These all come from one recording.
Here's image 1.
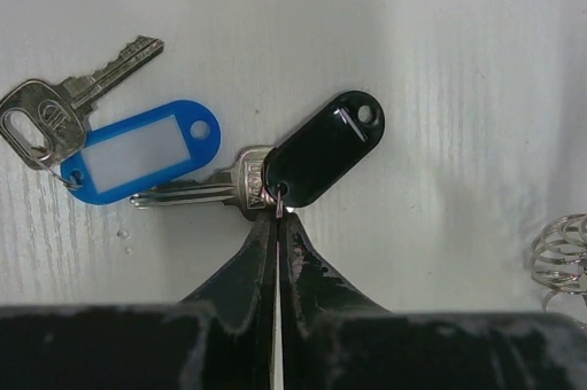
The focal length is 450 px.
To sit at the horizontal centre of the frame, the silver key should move right.
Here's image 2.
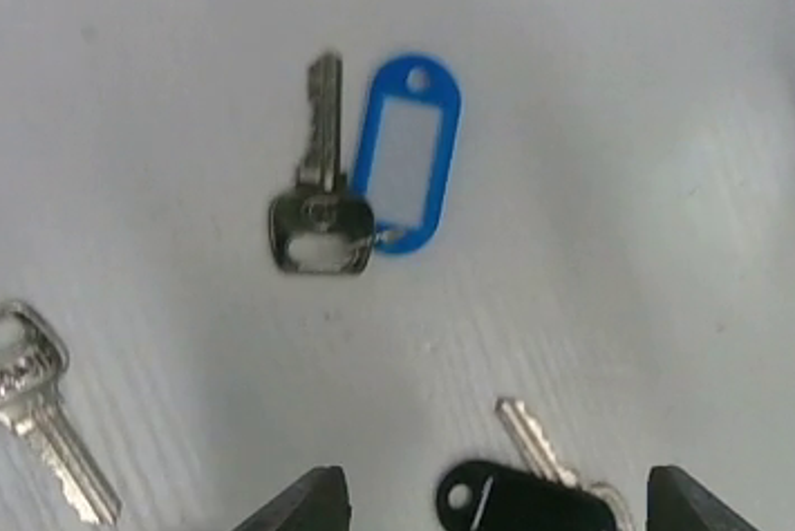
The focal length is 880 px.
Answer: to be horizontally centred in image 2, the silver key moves right.
